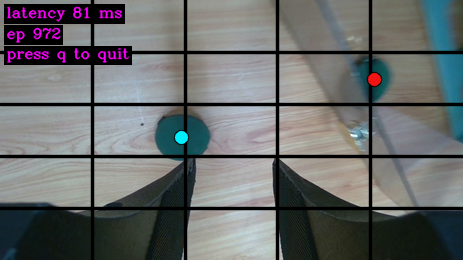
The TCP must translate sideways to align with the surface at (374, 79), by 0.147 meters to the right.
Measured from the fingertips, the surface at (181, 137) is 0.097 meters away.
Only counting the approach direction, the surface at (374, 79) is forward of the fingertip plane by 0.121 meters.
